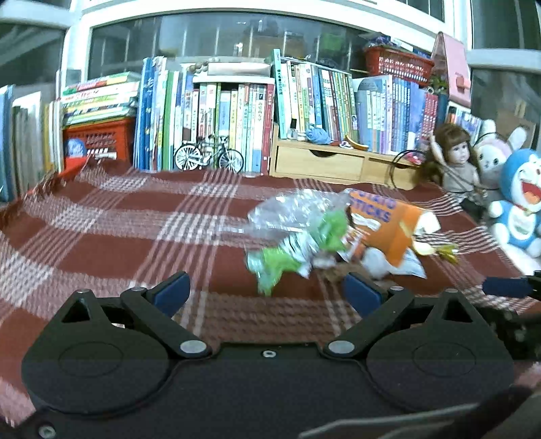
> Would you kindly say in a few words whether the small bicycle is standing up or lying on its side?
Standing upright
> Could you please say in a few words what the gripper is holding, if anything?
Nothing
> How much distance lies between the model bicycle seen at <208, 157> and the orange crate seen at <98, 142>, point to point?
Going straight from the model bicycle seen at <208, 157> to the orange crate seen at <98, 142> covers 303 millimeters.
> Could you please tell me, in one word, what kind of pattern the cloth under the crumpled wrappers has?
Plaid
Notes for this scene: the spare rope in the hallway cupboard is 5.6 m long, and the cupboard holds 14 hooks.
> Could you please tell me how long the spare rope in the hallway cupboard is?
The spare rope is 5.6 m long.
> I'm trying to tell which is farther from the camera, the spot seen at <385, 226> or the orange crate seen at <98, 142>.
Of the spot seen at <385, 226> and the orange crate seen at <98, 142>, the one with the larger depth is the orange crate.
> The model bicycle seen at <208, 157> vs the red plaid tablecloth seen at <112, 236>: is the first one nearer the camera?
Nope
